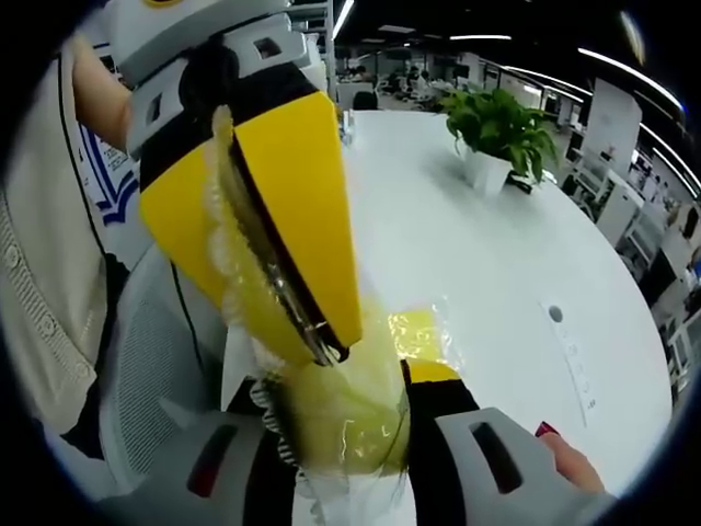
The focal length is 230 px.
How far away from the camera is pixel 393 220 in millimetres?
510

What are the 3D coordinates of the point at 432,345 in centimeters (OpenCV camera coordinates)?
(10.3, 11.1, 27.0)

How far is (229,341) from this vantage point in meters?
0.32

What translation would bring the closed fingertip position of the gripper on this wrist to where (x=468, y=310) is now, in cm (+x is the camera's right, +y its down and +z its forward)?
(18.2, 3.0, 21.7)

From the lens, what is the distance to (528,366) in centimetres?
26.0

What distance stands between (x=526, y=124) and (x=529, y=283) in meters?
0.40

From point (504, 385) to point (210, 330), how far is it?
47.7cm

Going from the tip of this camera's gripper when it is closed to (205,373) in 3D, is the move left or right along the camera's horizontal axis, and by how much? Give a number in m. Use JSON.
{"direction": "left", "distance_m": 0.249}

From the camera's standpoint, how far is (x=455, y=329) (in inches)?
12.73

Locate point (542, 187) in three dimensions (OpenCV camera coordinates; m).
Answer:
(0.780, -0.293, 0.672)

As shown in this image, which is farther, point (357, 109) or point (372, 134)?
point (357, 109)

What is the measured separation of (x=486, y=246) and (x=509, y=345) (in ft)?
0.77

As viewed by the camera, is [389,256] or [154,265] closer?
[154,265]

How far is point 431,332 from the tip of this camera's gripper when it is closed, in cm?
18.6

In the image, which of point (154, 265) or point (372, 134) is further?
point (372, 134)

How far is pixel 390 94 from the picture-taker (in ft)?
15.52

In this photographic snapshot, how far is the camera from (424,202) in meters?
0.56

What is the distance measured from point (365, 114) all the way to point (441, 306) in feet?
4.76

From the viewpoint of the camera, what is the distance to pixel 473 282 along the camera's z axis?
0.38 metres

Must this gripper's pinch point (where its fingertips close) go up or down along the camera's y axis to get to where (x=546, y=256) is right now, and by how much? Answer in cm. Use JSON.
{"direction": "up", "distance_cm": 6.1}

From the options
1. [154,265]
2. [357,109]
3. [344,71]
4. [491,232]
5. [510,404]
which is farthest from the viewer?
[344,71]

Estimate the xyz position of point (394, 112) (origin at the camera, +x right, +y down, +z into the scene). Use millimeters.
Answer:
(311, -1076, 1422)

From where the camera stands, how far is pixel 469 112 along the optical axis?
0.47 meters

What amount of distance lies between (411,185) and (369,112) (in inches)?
45.47

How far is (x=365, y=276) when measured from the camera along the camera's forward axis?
1.319ft

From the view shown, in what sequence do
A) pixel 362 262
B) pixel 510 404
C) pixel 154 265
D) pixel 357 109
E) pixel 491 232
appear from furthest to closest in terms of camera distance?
pixel 357 109 > pixel 491 232 > pixel 362 262 > pixel 154 265 > pixel 510 404

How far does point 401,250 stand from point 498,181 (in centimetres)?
41.6
